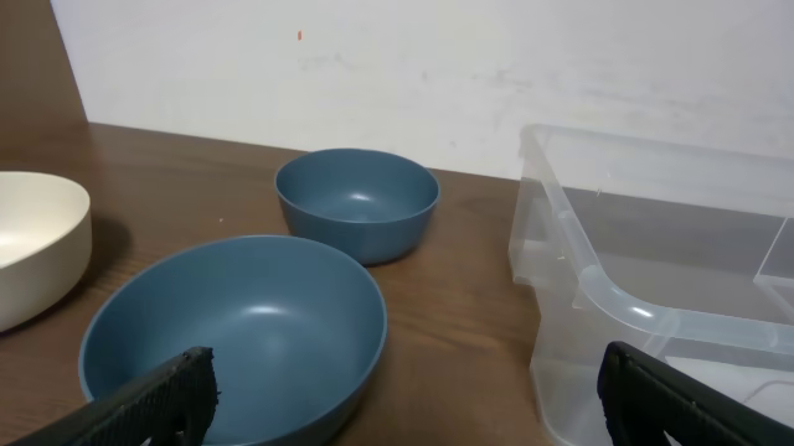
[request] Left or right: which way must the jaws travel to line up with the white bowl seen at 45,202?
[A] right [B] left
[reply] B
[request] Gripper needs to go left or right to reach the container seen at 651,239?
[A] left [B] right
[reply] B
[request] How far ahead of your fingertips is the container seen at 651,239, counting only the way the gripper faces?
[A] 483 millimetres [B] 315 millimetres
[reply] B
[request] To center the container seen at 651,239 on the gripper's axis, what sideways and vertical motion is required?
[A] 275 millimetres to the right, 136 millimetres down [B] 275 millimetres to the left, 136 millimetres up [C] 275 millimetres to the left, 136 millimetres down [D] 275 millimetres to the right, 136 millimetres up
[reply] A
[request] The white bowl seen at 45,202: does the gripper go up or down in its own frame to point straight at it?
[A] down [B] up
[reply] A
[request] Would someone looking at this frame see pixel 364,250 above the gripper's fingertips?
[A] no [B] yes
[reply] B
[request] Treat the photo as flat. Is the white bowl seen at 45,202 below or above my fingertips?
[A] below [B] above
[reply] B
